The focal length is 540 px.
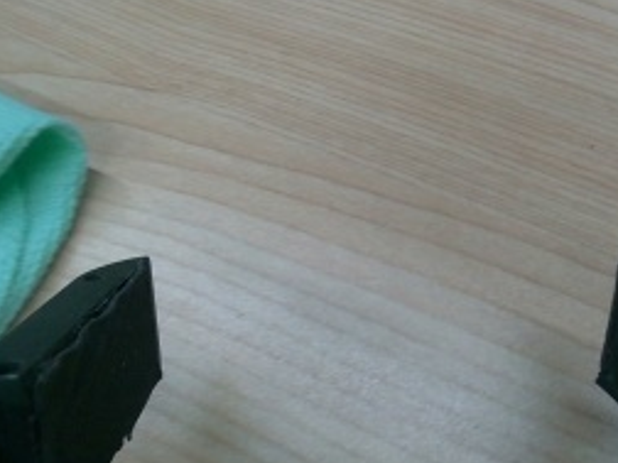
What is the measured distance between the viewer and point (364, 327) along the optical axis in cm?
11.7

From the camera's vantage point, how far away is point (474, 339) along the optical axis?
113mm

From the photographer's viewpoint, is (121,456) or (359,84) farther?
(359,84)

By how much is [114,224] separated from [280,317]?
5.1 cm

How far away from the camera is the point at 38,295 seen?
12.9cm

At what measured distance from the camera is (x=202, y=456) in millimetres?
108

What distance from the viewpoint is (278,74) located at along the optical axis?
0.155m

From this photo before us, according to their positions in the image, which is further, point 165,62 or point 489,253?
point 165,62

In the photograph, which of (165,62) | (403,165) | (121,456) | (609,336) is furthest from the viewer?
(165,62)

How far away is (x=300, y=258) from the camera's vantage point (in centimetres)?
12.7

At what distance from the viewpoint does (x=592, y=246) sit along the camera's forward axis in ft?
0.393

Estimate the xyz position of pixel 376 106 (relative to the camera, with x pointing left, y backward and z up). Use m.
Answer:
(-0.019, -0.146, 0.034)

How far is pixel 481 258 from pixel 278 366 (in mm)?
52

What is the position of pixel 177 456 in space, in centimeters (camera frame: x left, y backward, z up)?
(2.7, -10.9, -4.6)

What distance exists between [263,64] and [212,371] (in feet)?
0.293

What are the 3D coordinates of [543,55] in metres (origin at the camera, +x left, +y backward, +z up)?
(-0.066, -0.148, 0.050)

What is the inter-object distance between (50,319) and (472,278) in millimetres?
86

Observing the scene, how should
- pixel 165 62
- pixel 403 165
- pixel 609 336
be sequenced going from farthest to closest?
pixel 165 62, pixel 403 165, pixel 609 336

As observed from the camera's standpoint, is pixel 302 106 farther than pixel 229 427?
Yes

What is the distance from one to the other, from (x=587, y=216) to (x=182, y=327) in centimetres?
9.8

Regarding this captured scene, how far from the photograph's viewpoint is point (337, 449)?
0.347ft

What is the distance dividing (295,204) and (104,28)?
0.301 feet

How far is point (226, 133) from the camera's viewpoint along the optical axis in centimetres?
14.7
